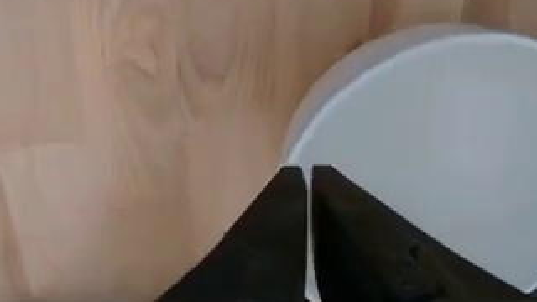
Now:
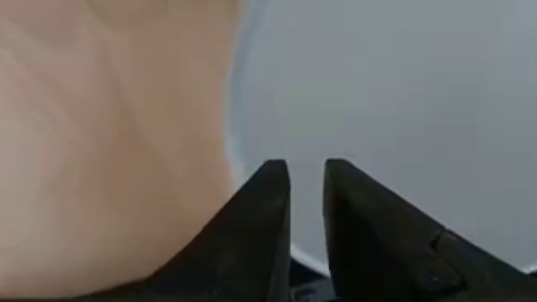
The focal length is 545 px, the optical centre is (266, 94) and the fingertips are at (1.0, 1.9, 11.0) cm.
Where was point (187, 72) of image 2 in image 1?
[231, 159]
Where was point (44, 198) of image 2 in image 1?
[103, 234]
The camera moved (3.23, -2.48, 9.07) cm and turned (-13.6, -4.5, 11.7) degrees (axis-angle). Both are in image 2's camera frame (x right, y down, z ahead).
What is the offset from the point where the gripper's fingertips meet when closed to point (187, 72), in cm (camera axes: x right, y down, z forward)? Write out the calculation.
In image 1: (231, 159)
Lens distortion: small
Corrected for the turn = (231, 159) rotated by (13.6, 4.5, -11.7) degrees = (274, 31)
Shift in x = 274 − 187 = 87 px
Pixels from centre = 274 − 266 = 8 px
Depth = (focal length × move right − pixels from centre × move ahead) ÷ shift = (545 × 3.23 − 8 × 9.07) ÷ 87 = (1760.35 − 72.56) ÷ 87 = 1687.79 ÷ 87 = 19.4 cm
Right of the camera = (x − centre x) × depth ÷ focal length = (187 − 266) × 19.4 ÷ 545 = -2.8 cm
Down from the camera = (y − centre y) × depth ÷ focal length = (72 − 94) × 19.4 ÷ 545 = -0.8 cm
From the fingertips = (right, down, depth) − fingertips = (-2.8, -0.8, 19.4) − (1.0, 1.9, 11.0) = (-3.8, -2.7, 8.4) cm
Is that point where the fingertips would close? no
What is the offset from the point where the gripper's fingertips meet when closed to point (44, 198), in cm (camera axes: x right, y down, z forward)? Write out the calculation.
In image 1: (103, 234)
Lens distortion: small
Corrected for the turn = (103, 234) rotated by (13.6, 4.5, -11.7) degrees = (171, 125)
Shift in x = 171 − 44 = 127 px
Pixels from centre = 171 − 266 = -95 px
Depth = (focal length × move right − pixels from centre × move ahead) ÷ shift = (545 × 3.23 − (-95) × 9.07) ÷ 127 = (1760.35 − (-861.65)) ÷ 127 = 2622 ÷ 127 = 20.6 cm
Right of the camera = (x − centre x) × depth ÷ focal length = (44 − 266) × 20.6 ÷ 545 = -8.4 cm
Down from the camera = (y − centre y) × depth ÷ focal length = (198 − 94) × 20.6 ÷ 545 = 3.9 cm
From the fingertips = (right, down, depth) − fingertips = (-8.4, 3.9, 20.6) − (1.0, 1.9, 11.0) = (-9.4, 2.0, 9.6) cm
Is that point where the fingertips would close? no
